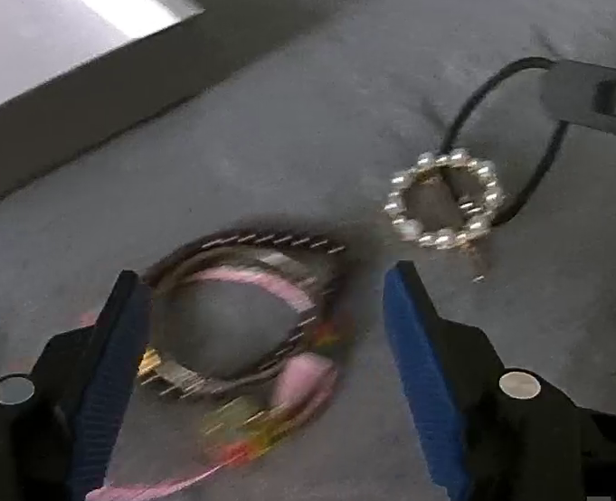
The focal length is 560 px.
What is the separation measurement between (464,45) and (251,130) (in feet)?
0.399

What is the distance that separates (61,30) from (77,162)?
0.306 feet

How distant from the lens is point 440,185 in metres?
0.191

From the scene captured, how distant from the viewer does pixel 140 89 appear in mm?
188

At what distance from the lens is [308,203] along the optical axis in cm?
18.6

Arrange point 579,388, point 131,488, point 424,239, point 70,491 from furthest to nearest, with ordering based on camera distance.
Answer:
point 424,239 > point 579,388 > point 131,488 > point 70,491

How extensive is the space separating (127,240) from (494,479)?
0.445 feet

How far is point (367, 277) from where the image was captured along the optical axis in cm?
16.8

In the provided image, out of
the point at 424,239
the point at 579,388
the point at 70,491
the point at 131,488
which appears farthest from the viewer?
the point at 424,239

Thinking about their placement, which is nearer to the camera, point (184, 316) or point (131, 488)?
point (131, 488)

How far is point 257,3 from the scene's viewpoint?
0.853 ft

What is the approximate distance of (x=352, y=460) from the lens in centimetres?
13.3

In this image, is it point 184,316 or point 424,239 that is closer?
point 184,316

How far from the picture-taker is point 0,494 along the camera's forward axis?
2.24 inches

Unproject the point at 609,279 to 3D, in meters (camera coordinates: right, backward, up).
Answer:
(0.102, -0.170, -0.014)

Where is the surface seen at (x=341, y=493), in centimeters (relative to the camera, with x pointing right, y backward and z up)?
(0.9, -12.8, -6.0)

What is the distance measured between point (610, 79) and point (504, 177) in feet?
0.224

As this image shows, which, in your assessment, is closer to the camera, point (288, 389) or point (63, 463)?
point (63, 463)

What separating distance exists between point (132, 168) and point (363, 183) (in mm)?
81

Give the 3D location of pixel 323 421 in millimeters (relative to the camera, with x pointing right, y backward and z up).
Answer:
(4, -139, -44)

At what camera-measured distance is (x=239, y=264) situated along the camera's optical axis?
0.168m

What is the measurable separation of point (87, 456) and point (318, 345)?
0.085m

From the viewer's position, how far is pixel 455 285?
168 millimetres
